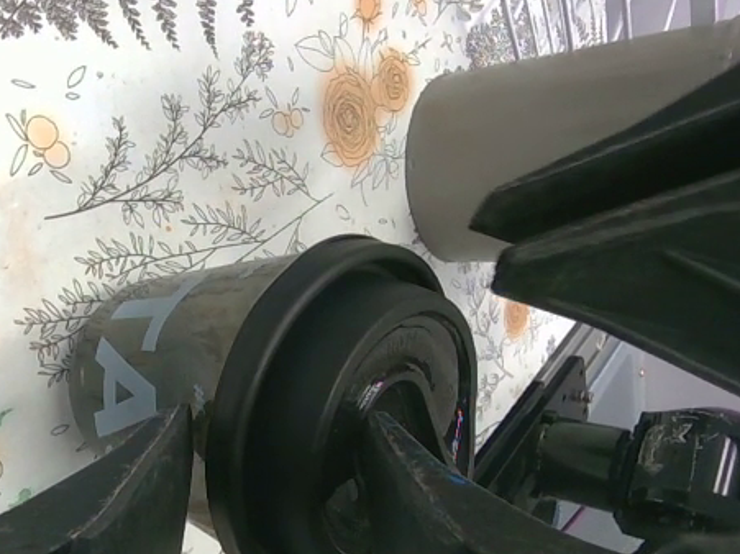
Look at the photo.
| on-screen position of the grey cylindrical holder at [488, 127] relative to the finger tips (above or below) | above |
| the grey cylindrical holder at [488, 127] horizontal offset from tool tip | right by 10 cm |
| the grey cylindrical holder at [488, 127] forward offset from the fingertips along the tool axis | 20 cm |
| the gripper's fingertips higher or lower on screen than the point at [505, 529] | higher |
